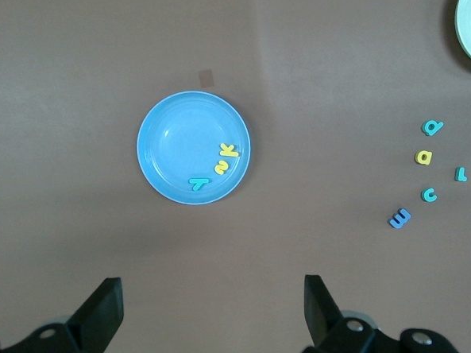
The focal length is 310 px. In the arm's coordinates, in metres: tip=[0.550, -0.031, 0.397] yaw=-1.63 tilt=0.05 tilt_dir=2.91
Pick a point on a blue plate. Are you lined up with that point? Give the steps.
Blue plate: pixel (190, 161)
Going straight down, the gripper lands at: (230, 171)
Offset right in the picture ~ -0.073 m
Offset up in the picture ~ 0.019 m
Picture right, in the arm's axes = (cos(yaw), sin(yaw)) = (cos(-1.63), sin(-1.63)) = (-0.059, -0.998)
Picture up, in the arm's axes = (-sin(yaw), cos(yaw)) = (0.998, -0.059)
Move = offset right * picture right + offset up * picture up = -0.073 * (-0.059, -0.998) + 0.019 * (0.998, -0.059) = (0.023, 0.072) m
New position = tip + move = (0.550, -0.031) + (0.023, 0.072) = (0.573, 0.041) m
Distance to move = sqrt(0.023**2 + 0.072**2) = 0.076 m
Lined up (within 0.02 m)? 0.076 >= 0.02, so no
